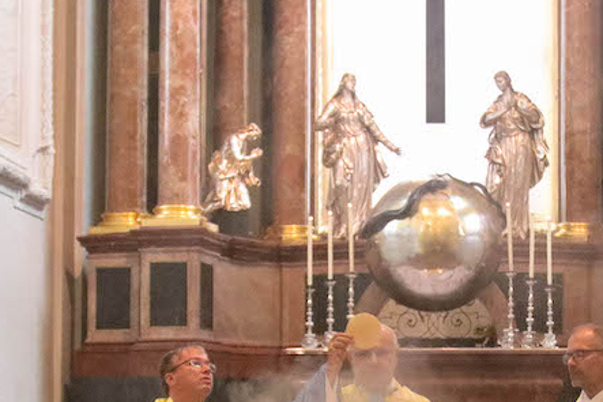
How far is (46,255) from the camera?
532 inches

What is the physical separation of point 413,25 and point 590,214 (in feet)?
10.7

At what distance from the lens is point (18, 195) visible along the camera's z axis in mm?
12789

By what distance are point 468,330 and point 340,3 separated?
443 cm

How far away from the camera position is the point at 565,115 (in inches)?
566

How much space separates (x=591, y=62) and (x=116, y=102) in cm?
476

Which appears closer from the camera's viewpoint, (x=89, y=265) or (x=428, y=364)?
(x=428, y=364)

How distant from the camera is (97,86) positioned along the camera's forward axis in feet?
47.7

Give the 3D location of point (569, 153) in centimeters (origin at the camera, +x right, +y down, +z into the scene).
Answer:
(269, -48, 1424)

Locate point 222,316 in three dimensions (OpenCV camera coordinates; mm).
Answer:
(-743, 1092, 13461)

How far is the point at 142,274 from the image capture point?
13.0 m

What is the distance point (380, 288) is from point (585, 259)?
7.72 ft

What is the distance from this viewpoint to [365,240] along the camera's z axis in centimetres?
1213

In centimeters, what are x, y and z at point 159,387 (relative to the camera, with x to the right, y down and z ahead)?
(-124, 163, 1247)

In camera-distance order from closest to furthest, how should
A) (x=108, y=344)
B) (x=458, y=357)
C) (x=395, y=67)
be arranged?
1. (x=458, y=357)
2. (x=108, y=344)
3. (x=395, y=67)

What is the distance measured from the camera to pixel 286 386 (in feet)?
41.7

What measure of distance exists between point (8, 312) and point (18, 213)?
939 millimetres

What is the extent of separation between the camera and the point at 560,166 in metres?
14.7

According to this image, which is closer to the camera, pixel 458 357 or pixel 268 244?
pixel 458 357

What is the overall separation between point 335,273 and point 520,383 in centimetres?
334

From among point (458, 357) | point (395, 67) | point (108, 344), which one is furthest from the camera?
point (395, 67)

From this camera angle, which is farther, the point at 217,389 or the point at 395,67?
the point at 395,67

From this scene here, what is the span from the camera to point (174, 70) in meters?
13.5
